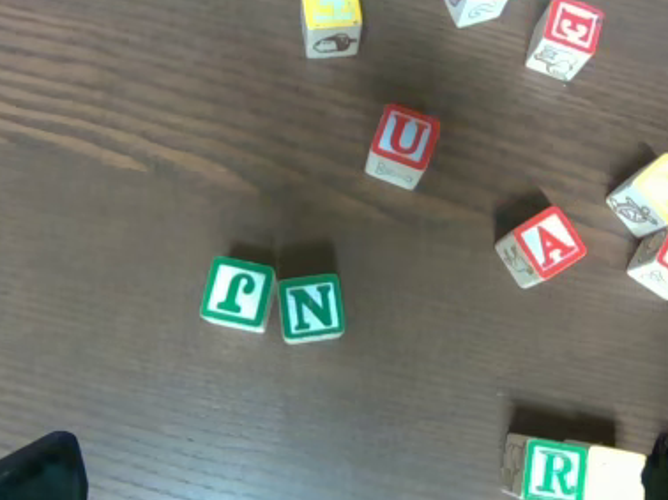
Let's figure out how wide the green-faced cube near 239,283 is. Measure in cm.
3.1
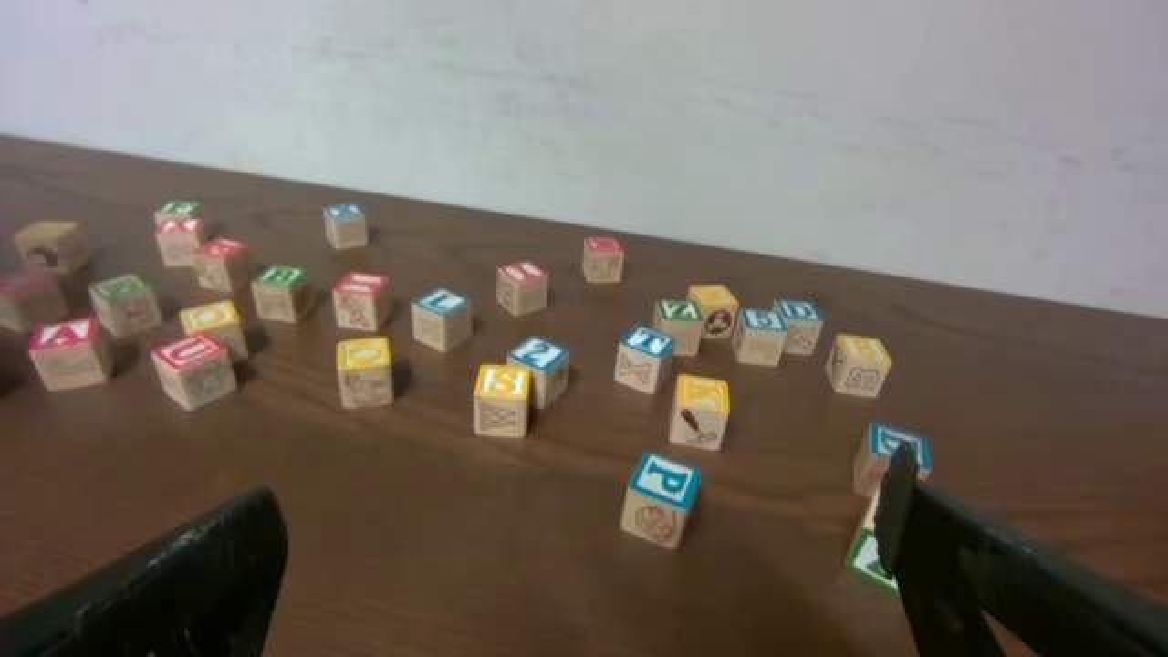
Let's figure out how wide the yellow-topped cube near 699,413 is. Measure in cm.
3.0
